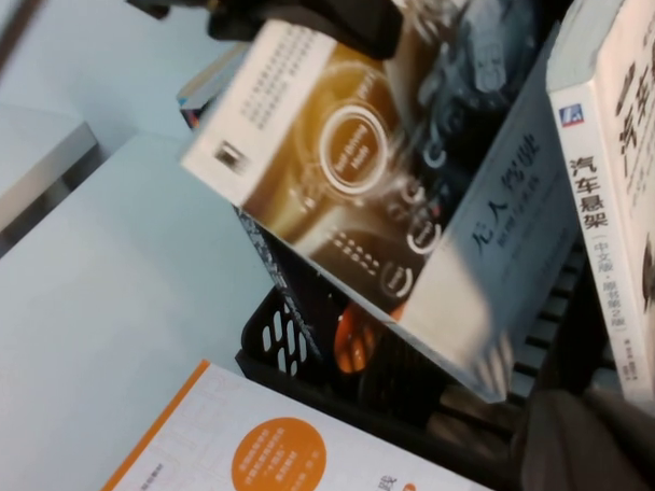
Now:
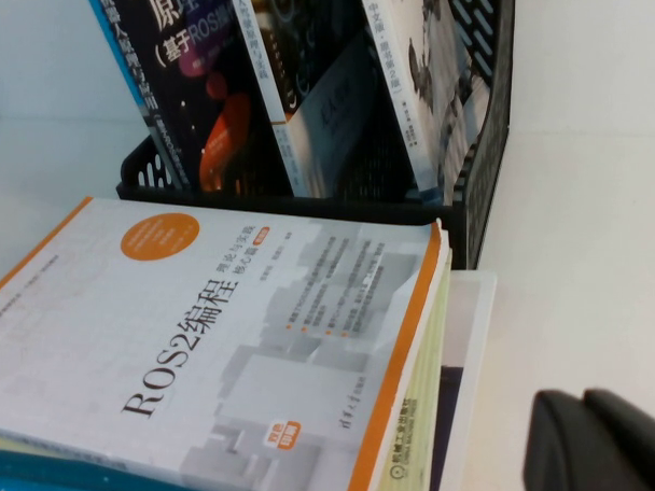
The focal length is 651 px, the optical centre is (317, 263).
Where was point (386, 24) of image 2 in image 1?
[620, 265]
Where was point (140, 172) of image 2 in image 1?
[265, 328]
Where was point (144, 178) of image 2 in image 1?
[271, 334]
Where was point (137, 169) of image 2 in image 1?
[261, 327]
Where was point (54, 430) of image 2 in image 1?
out of view
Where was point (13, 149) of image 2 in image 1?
[147, 195]
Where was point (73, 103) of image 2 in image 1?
hidden
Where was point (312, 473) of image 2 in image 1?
out of view
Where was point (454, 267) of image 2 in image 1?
out of view
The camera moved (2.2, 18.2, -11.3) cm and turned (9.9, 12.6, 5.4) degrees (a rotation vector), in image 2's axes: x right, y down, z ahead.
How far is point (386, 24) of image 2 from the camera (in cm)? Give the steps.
Same point in image 1: (620, 265)
Lens distortion: small
With the camera's turn undone = (620, 265) rotated by (-9.9, -12.6, -5.4) degrees = (466, 354)
Disparity in y = 354 - 24 = 330 px
Pixels from centre = 354 - 263 = 91 px
Depth = (focal length × move down - pixels from centre × move ahead) / disparity = (651 × 18.2 - 91 × (-11.3)) / 330 = (11848.2 - (-1028.3)) / 330 = 12876.5 / 330 = 39.0 cm
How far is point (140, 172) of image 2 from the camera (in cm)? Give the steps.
Same point in image 1: (265, 328)
Lens distortion: small
With the camera's turn undone = (265, 328) rotated by (-9.9, -12.6, -5.4) degrees = (124, 463)
Disparity in y = 463 - 172 = 291 px
Pixels from centre = 463 - 263 = 200 px
Depth = (focal length × move down - pixels from centre × move ahead) / disparity = (651 × 18.2 - 200 × (-11.3)) / 291 = (11848.2 - (-2260)) / 291 = 14108.2 / 291 = 48.5 cm
